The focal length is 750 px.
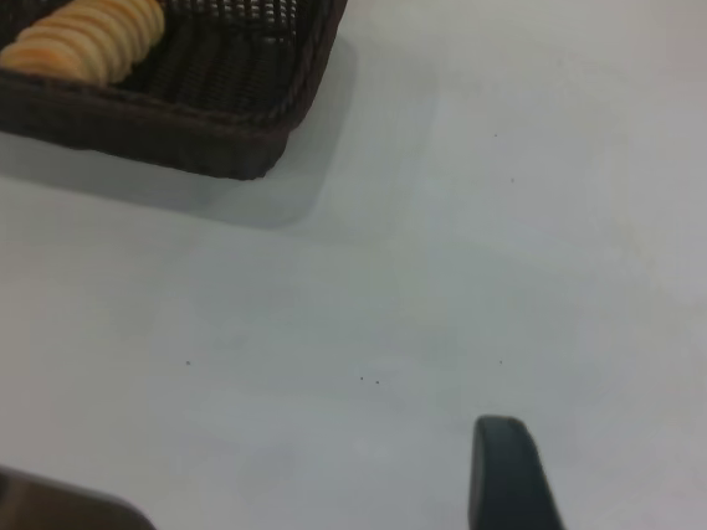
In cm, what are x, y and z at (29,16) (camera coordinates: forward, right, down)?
(58.4, -24.8, -19.0)

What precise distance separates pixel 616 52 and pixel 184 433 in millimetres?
451

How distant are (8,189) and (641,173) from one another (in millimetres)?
448

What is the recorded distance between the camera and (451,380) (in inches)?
18.25

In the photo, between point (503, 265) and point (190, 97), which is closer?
point (503, 265)

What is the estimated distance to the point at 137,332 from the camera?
1.546 ft

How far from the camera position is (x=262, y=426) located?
1.452 ft

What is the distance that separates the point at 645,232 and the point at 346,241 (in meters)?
0.21

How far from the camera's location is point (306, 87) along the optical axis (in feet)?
1.48

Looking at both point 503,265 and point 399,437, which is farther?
point 503,265

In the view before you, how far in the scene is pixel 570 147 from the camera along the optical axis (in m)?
0.57

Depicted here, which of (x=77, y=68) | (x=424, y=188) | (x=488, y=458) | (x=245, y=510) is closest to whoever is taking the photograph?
(x=488, y=458)

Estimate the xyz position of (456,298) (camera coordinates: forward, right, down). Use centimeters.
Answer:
(49.5, 6.7, 2.2)

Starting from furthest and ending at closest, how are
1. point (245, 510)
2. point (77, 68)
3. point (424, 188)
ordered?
1. point (424, 188)
2. point (77, 68)
3. point (245, 510)

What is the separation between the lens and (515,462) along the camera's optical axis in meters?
0.11

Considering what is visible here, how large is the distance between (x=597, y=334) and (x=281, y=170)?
24.3 cm

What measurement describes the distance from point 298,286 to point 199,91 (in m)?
0.18

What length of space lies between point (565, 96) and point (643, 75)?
6.9cm

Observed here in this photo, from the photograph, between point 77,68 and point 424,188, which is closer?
point 77,68

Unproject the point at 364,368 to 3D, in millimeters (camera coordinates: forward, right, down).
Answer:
(466, 7, 64)

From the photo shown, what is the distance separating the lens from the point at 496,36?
2.058 feet

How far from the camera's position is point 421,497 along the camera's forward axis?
16.74 inches

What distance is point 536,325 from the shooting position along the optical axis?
0.49 meters
